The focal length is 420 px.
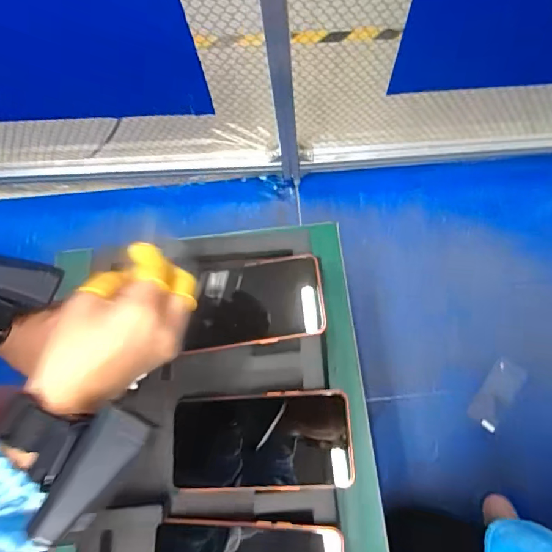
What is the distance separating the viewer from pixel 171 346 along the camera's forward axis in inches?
11.59

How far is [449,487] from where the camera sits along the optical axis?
0.92 metres

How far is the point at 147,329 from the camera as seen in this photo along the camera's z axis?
0.28m

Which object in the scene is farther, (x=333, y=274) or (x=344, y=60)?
(x=344, y=60)

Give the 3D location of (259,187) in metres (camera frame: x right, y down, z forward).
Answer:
(-0.042, -0.244, 1.148)

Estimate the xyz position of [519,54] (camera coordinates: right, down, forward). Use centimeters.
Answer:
(48.0, -43.5, 77.0)

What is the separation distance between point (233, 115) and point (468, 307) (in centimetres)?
72.1

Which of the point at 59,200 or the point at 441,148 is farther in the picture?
the point at 59,200

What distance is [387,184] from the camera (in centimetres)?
113.4

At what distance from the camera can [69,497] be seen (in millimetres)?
228

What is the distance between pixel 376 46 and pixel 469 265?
592 mm

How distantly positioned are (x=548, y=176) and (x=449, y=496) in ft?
2.92

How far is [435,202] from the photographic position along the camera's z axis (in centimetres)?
111.4

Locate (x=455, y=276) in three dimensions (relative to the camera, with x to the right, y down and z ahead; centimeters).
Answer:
(45.6, -0.1, 104.3)

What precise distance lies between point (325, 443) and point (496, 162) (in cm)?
94.7

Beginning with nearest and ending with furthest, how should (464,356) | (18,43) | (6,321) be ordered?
1. (6,321)
2. (18,43)
3. (464,356)

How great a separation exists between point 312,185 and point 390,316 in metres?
0.41

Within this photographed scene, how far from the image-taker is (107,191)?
3.882 feet

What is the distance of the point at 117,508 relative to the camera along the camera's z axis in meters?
0.38

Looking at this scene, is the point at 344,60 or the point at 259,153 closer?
the point at 344,60

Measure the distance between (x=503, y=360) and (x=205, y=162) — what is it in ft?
2.83

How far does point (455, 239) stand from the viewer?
1.08 meters

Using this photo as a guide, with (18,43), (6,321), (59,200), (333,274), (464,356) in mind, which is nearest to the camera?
(6,321)
